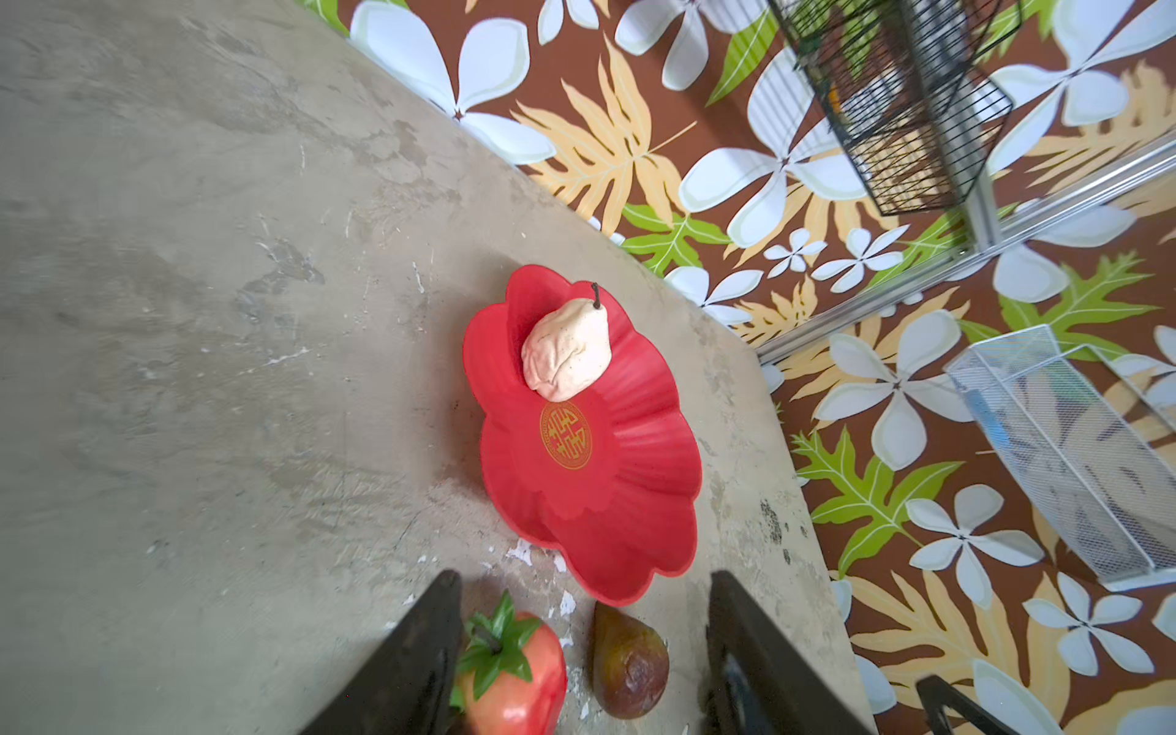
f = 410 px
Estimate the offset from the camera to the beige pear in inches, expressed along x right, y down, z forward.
(-0.6, -0.4, 12.2)

